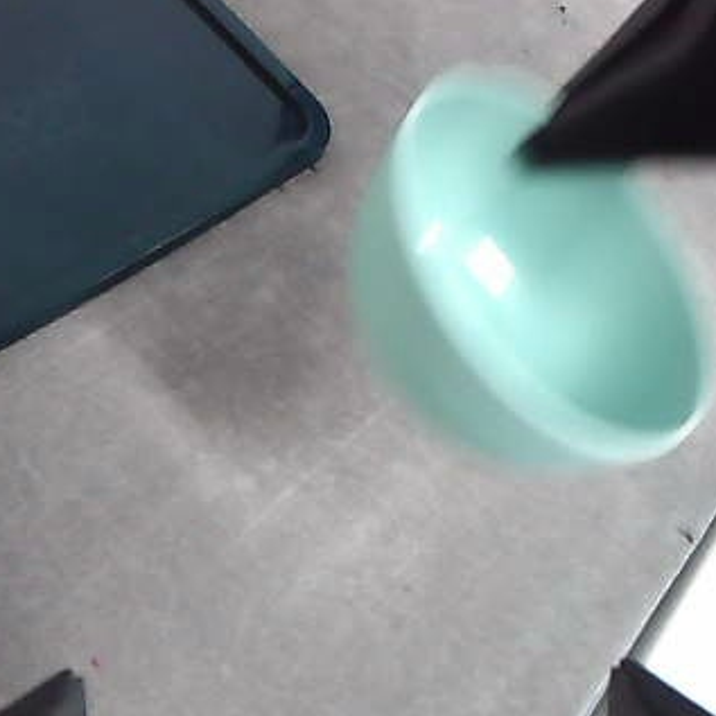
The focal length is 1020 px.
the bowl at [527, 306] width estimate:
11 centimetres
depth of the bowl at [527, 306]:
36 centimetres
